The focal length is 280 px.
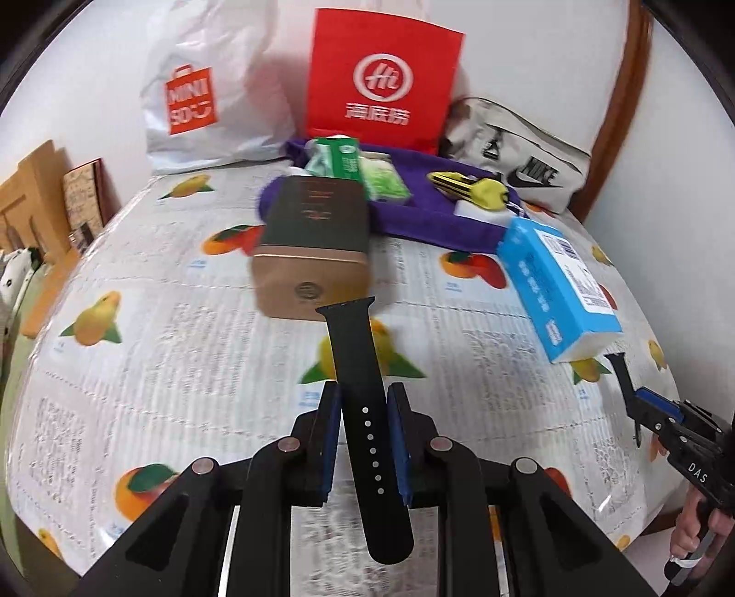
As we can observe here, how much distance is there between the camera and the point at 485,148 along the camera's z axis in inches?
15.75

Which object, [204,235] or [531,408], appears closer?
[531,408]

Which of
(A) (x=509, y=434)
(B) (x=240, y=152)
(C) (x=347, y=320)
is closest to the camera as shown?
(C) (x=347, y=320)

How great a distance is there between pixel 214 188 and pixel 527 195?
1.784 ft

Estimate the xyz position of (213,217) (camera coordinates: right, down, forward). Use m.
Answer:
(-0.173, -0.117, 0.278)

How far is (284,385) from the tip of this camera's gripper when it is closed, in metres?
0.071

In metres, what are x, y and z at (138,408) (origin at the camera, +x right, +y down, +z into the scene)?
(-0.157, 0.063, 0.142)

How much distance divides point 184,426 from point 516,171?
1.921 ft

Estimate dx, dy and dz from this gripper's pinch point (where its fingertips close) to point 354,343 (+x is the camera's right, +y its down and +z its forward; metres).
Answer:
(-0.004, -0.022, 0.009)

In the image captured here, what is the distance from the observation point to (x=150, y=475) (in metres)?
0.119

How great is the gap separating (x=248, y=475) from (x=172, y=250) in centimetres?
26.6

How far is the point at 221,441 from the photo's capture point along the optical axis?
146 millimetres

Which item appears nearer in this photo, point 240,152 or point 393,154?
point 240,152

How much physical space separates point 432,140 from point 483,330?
35.1cm

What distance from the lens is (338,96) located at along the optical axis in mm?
337

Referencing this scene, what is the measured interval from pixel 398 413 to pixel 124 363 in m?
0.207

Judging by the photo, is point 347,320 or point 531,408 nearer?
point 347,320

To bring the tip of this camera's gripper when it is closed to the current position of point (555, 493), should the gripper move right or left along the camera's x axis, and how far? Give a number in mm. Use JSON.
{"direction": "right", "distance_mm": 51}

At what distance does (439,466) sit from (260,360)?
5.84 inches

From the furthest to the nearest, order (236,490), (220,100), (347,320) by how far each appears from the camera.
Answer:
(220,100) → (347,320) → (236,490)

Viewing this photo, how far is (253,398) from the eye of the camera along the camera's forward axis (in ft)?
0.550

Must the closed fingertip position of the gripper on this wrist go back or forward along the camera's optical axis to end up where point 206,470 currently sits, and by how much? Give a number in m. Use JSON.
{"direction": "back", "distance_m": 0.068}

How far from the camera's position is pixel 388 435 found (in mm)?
114

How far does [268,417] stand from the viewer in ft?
0.531

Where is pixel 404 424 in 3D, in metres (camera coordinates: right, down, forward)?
(0.014, 0.036, 0.090)

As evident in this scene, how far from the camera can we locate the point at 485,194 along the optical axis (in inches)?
11.44

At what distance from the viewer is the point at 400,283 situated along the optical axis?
0.255 metres
